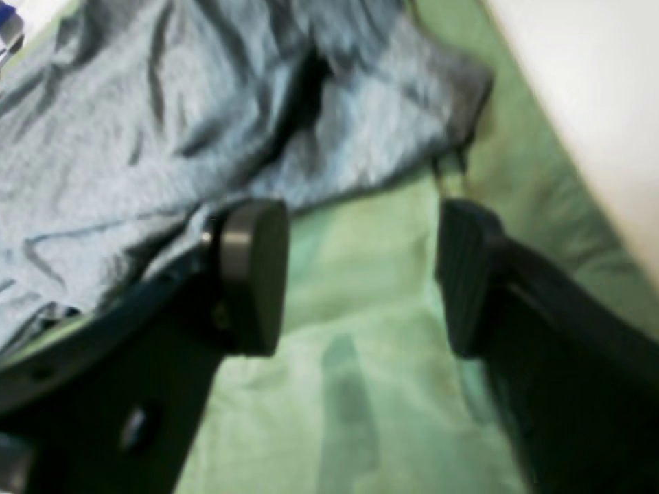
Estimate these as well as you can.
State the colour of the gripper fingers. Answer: The gripper fingers are black.
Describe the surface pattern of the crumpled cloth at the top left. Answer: Mottled, heathered look
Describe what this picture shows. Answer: Two dark gripper fingers are held open above a green fabric surface, with a crumpled greyish-blue cloth lying on it towards the top left.
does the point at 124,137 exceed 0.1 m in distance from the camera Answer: yes
